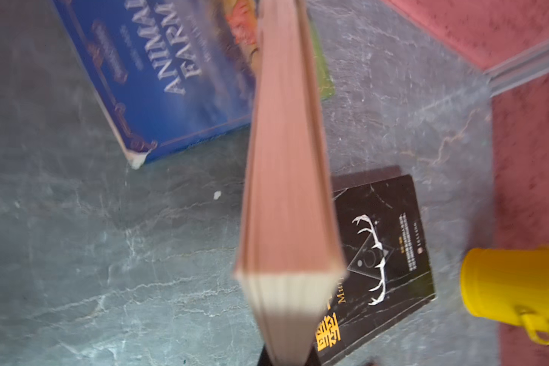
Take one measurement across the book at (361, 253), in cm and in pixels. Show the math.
True span ≈ 14.5 cm
Opposite edges: (349, 188), (378, 334)
Apparent span = √((378 - 349)² + (334 - 188)²) = 149 px
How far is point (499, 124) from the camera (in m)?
0.47
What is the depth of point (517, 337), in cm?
39.8
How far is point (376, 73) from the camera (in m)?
0.32
